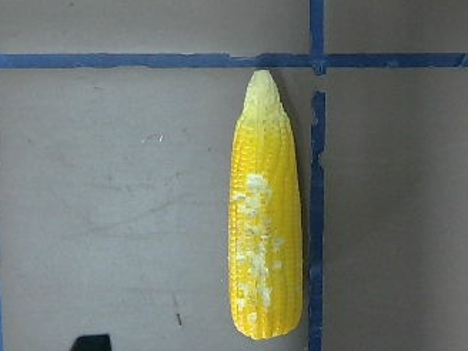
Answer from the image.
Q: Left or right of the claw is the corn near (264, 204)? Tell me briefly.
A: Left for the corn near (264, 204).
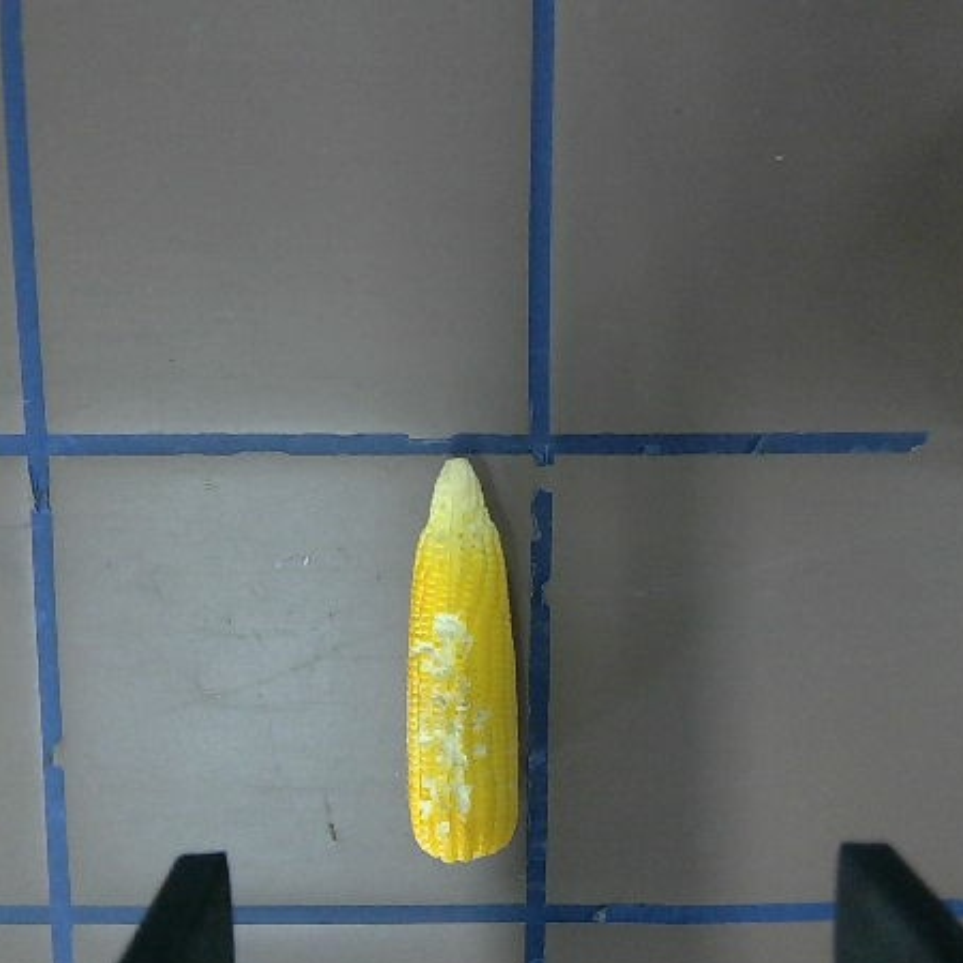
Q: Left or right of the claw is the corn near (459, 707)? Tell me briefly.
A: Left for the corn near (459, 707).
